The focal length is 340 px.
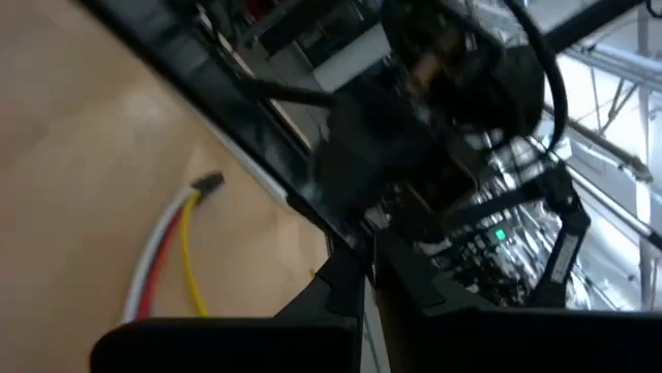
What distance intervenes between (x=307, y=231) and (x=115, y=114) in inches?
10.82

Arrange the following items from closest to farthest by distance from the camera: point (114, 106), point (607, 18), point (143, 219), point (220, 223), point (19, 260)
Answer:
point (19, 260) < point (143, 219) < point (114, 106) < point (220, 223) < point (607, 18)

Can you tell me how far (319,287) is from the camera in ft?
0.222

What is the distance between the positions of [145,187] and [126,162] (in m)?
0.021

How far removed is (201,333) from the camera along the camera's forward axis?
0.113 ft

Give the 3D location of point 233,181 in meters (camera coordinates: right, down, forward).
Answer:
(-0.106, -0.008, 0.355)

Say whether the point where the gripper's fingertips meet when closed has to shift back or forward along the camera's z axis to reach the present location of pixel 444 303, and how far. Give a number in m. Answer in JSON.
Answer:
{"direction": "back", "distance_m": 0.049}

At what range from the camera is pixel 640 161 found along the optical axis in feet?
9.621

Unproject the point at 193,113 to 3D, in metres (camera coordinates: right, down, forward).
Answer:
(-0.149, -0.082, 0.358)

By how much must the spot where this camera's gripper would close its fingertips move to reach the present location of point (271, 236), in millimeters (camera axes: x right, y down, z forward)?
(-77, 32, 256)

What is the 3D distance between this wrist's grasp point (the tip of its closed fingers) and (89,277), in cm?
15.2

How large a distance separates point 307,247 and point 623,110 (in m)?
3.656

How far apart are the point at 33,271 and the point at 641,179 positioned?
4.022 meters

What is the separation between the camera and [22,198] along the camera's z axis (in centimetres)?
16.3

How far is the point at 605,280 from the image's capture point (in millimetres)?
3599

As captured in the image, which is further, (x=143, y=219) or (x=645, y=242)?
(x=645, y=242)

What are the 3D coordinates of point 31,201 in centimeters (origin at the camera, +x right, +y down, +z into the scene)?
(-15.1, 0.6, 16.6)

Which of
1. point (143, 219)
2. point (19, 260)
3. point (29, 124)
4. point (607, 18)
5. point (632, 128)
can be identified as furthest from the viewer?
point (632, 128)

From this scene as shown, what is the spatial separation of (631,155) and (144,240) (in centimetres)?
394.8

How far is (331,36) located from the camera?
15.116 ft

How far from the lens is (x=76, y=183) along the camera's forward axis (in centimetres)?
19.2

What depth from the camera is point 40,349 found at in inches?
5.43

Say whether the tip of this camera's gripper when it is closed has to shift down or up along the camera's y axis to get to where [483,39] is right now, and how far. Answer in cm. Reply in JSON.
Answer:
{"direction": "up", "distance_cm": 10.1}

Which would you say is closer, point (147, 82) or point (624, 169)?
point (147, 82)

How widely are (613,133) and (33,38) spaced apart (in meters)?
3.999

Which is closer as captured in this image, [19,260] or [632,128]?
[19,260]

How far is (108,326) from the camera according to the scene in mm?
166
